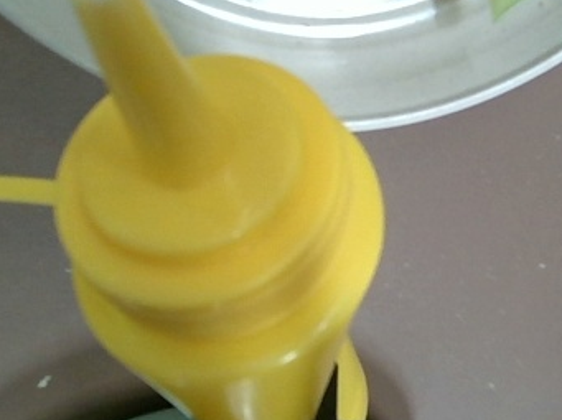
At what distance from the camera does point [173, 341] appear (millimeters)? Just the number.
79

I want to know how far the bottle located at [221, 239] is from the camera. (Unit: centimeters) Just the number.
7.5

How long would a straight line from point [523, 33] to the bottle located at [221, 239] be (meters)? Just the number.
0.123

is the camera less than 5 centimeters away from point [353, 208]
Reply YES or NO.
NO

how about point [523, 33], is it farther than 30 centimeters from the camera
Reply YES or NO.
NO

